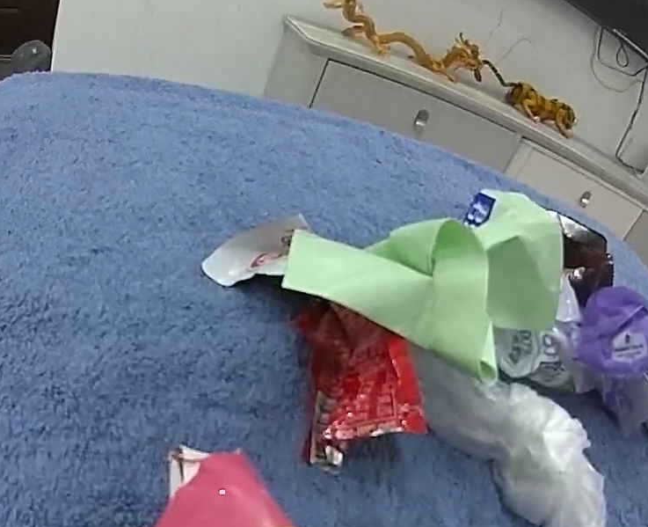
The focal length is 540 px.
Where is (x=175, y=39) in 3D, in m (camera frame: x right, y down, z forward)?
(-0.371, -0.629, 1.347)

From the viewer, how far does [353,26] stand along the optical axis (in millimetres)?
1324

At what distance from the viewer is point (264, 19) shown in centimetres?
136.6

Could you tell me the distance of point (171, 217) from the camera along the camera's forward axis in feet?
0.82

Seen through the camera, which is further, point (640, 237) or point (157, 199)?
point (640, 237)

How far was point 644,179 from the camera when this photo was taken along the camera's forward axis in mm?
1872

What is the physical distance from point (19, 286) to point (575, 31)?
1815 mm

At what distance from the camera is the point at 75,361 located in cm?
16.3

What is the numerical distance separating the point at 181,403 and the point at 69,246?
93 millimetres

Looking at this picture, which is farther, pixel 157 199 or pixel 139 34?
pixel 139 34

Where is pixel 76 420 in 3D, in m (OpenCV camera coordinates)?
(-0.074, 0.045, 0.145)

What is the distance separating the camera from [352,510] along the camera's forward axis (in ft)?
0.49

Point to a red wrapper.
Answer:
(366, 387)

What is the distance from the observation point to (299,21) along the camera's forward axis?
1.36 m

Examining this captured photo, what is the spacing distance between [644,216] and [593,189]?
29.5 centimetres

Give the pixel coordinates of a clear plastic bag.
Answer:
[537,466]

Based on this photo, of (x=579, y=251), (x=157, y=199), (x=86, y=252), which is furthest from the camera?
(x=579, y=251)

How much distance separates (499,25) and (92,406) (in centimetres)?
165.0

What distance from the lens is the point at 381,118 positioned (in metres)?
1.30
